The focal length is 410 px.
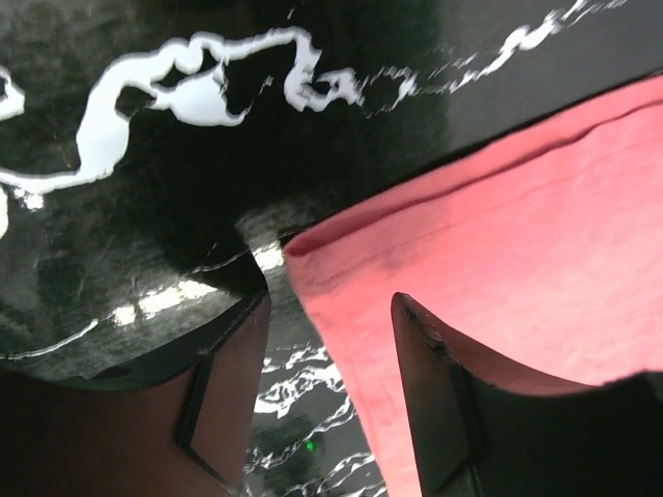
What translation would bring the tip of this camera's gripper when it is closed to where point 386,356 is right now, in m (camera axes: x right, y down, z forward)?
(0.027, 0.030, 0.042)

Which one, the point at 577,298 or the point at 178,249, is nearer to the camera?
the point at 178,249

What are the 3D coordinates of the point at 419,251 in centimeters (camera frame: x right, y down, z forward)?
(3.4, 0.0, 15.9)

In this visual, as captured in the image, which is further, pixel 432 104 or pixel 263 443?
pixel 263 443

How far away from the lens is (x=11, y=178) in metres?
0.10

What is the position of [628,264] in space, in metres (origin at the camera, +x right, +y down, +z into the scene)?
(0.156, 0.006, 0.211)

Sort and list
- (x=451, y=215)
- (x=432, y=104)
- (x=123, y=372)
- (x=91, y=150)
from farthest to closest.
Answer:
(x=451, y=215) → (x=432, y=104) → (x=91, y=150) → (x=123, y=372)

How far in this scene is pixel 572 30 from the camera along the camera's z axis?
5.04 inches

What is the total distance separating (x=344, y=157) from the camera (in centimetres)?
12.9

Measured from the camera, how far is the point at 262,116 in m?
0.12

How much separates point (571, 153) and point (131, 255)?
0.534 ft

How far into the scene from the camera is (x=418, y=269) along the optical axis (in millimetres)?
165

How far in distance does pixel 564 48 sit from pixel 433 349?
4.32 inches

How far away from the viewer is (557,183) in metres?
0.16

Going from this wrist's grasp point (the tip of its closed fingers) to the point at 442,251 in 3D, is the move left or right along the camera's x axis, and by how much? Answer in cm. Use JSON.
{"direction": "right", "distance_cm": 4.6}

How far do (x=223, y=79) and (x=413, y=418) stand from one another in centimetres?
10.9

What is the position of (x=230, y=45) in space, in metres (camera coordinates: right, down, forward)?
(-0.026, -0.053, 0.102)

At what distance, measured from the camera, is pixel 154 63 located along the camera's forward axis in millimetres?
100

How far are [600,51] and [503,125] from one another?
0.129 ft

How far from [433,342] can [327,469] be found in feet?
0.59

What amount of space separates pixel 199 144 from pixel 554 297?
0.19 meters

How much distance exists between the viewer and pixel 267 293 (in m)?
0.15

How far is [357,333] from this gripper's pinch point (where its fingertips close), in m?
0.03

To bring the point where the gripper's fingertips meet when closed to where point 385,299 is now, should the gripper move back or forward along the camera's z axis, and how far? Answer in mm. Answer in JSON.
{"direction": "forward", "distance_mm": 20}

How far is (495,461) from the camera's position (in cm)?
6.2

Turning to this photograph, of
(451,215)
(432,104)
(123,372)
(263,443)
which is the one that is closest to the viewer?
(123,372)

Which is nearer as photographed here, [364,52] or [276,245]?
[364,52]
